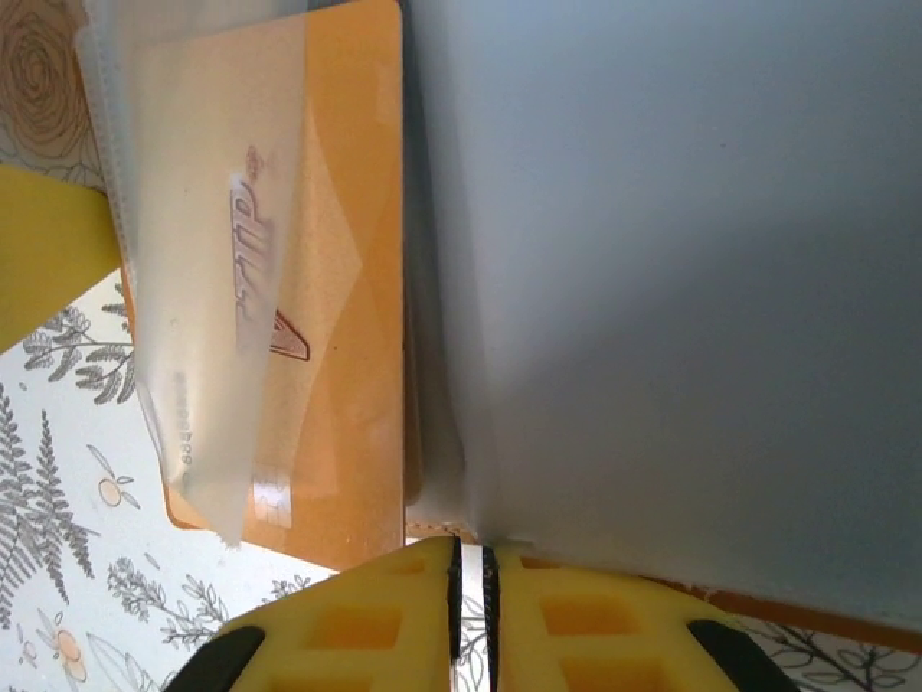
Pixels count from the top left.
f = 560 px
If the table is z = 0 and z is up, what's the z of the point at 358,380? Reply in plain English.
The point at 358,380 is 0.7 in above the table.

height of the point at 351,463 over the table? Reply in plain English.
Relative to the table, the height of the point at 351,463 is 0.7 in.

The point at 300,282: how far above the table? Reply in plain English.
Relative to the table, the height of the point at 300,282 is 0.6 in.

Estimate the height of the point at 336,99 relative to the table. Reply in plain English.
Relative to the table, the height of the point at 336,99 is 0.6 in.

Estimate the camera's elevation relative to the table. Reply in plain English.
The camera is 3.3 in above the table.

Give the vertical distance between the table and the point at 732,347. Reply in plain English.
Measured up from the table, the point at 732,347 is at 0.0 in.

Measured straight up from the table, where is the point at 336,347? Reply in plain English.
The point at 336,347 is 0.7 in above the table.

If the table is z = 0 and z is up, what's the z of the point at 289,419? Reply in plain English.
Relative to the table, the height of the point at 289,419 is 0.6 in.

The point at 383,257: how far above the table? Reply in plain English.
Relative to the table, the height of the point at 383,257 is 0.6 in.

